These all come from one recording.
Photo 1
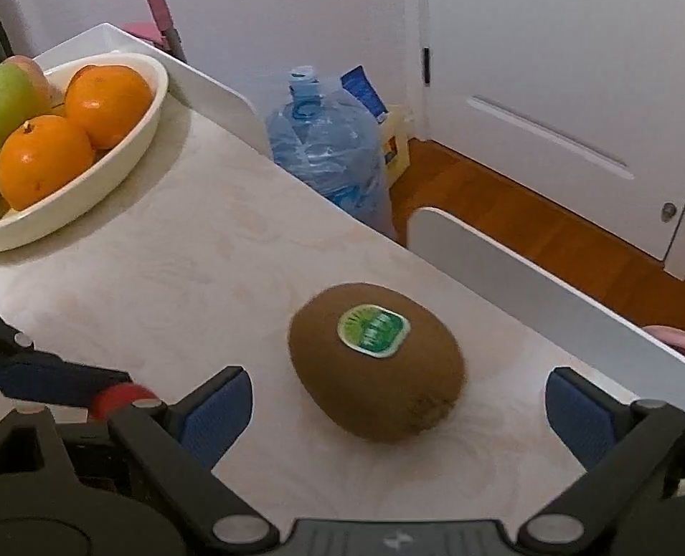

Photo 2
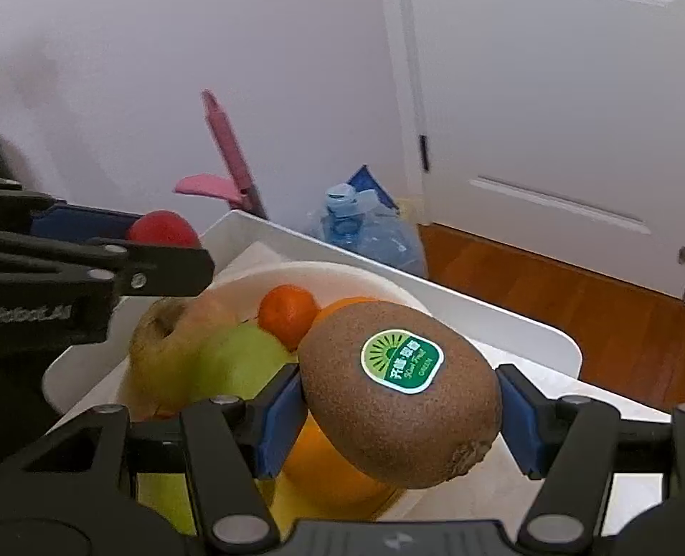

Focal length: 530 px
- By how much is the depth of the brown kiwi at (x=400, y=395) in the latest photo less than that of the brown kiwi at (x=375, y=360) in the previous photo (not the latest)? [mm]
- 43 millimeters.
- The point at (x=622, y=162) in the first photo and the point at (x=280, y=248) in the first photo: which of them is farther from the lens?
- The point at (x=622, y=162) in the first photo.
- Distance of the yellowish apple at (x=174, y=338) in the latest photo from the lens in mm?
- Approx. 270 millimeters.
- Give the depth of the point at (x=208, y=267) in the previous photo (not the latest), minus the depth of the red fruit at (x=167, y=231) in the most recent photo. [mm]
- 49 millimeters.
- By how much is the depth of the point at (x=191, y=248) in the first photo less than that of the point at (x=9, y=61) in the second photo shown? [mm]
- 334 millimeters.
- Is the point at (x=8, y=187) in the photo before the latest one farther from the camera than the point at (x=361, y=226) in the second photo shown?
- No.
